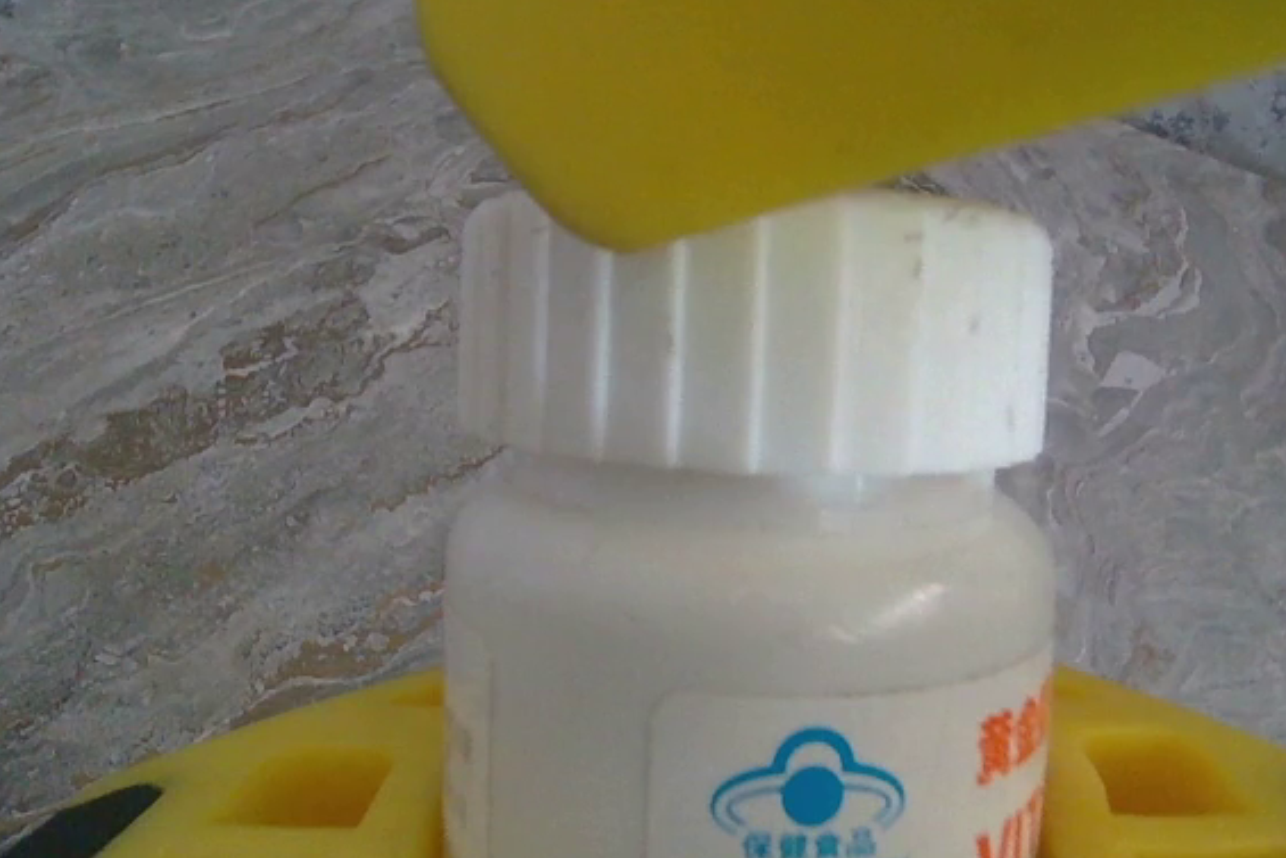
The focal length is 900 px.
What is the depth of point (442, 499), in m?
0.269
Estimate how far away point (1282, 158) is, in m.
0.579
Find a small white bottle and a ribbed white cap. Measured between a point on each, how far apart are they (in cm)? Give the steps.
Small white bottle: at (752, 590), depth ~ 4.8 cm
Ribbed white cap: at (852, 333), depth ~ 4.8 cm
Difference across the image ~ 1.5 cm
Depth difference = 4.8 - 4.8 = 0.0 cm
Distance = sqrt(difference across the image**2 + depth difference**2) = sqrt(1.5**2 + 0.0**2) = 1.5 cm
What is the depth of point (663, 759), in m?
0.048
